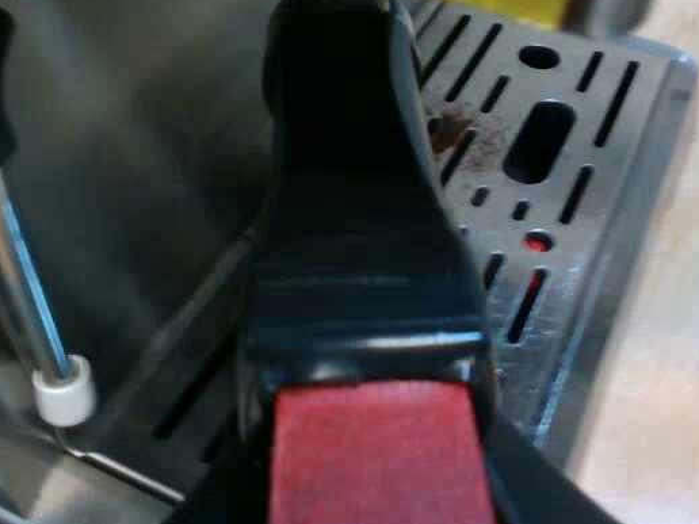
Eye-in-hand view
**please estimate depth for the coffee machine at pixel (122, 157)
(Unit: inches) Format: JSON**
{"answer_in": 7.9}

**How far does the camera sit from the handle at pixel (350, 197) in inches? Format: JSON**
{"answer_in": 3.6}

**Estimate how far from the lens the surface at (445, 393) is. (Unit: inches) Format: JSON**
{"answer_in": 3.0}

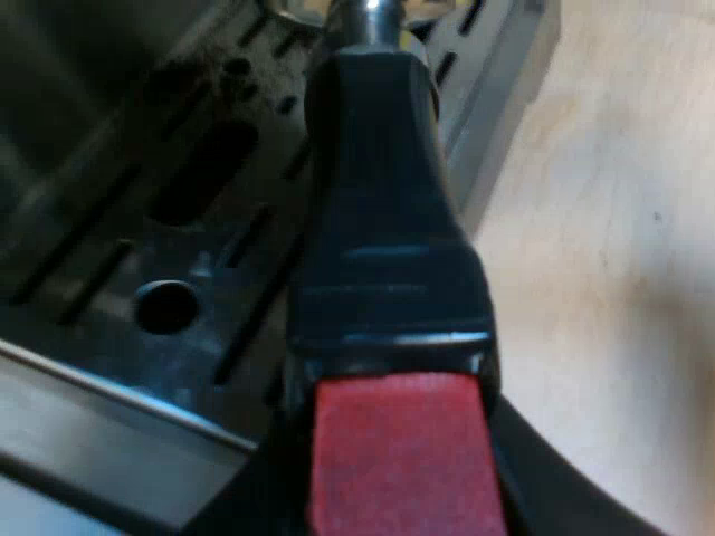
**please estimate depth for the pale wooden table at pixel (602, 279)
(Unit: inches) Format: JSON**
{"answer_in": 11.4}

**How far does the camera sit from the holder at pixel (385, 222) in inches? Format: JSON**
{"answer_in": 3.8}

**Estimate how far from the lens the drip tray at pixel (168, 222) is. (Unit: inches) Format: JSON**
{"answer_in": 8.6}

